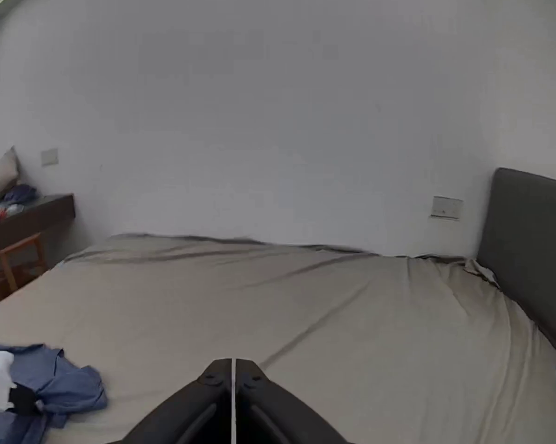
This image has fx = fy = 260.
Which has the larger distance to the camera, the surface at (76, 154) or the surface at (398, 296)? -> the surface at (76, 154)
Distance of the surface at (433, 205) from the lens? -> approximately 114.4 cm
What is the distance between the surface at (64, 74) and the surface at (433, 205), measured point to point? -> approximately 208.8 cm
